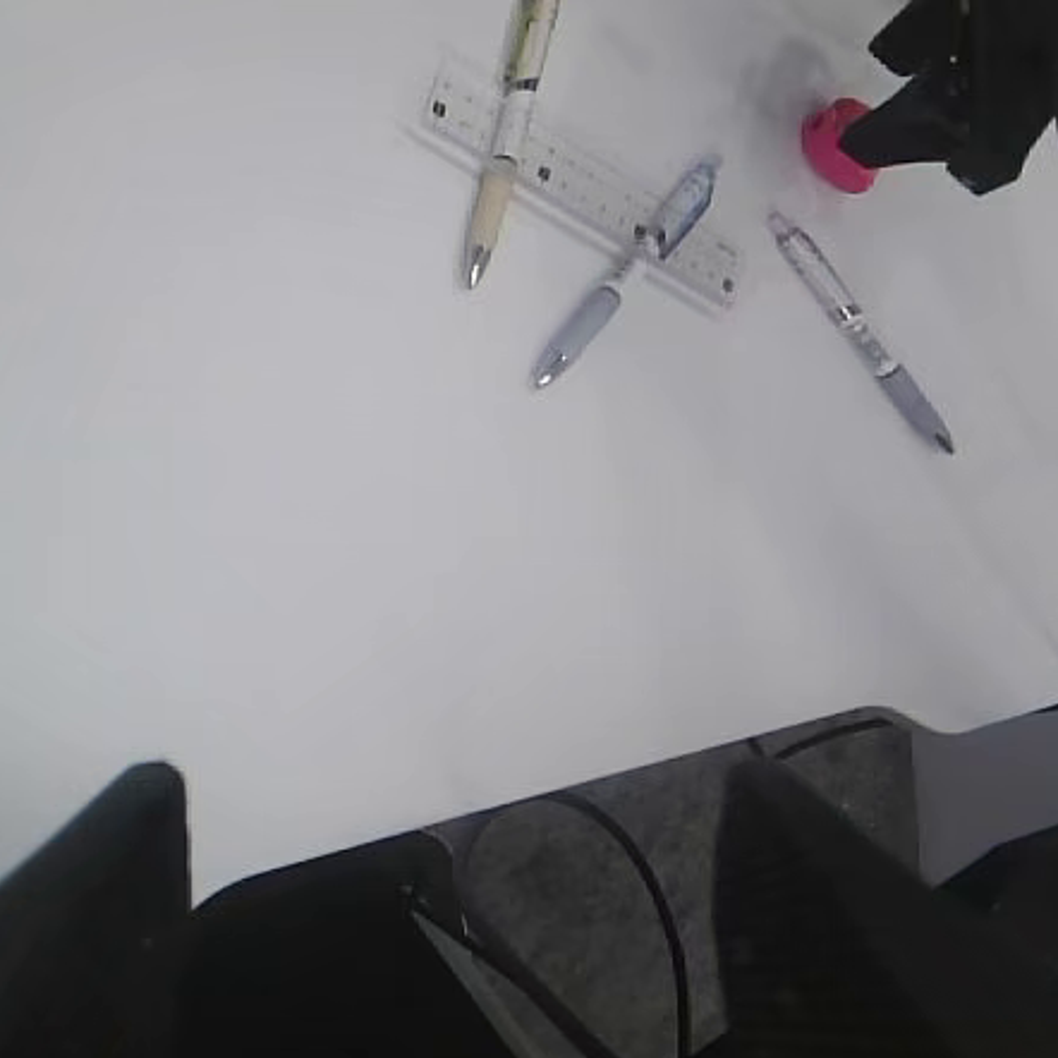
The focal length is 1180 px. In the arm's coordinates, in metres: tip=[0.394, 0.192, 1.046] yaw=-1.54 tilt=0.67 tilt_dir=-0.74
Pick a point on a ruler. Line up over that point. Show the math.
Ruler: at (590, 192)
Where the gripper would land: (9, 708)
Error right in the image ~ 0.230 m
Error up in the image ~ 0.213 m
Image right, in the arm's axes = (cos(yaw), sin(yaw)) = (cos(-1.54), sin(-1.54)) = (0.031, -1.000)
Image up, in the arm's axes = (-sin(yaw), cos(yaw)) = (1.000, 0.031)
Move = error right * image right + error up * image up = 0.230 * (0.031, -1.000) + 0.213 * (1.000, 0.031) = (0.220, -0.223) m
Target = tip + move = (0.394, 0.192) + (0.220, -0.223) = (0.614, -0.031) m
Length of the move = sqrt(0.220**2 + (-0.223)**2) = 0.313 m
Lined up to begin with (within 0.02 m)? 0.313 >= 0.02, so no
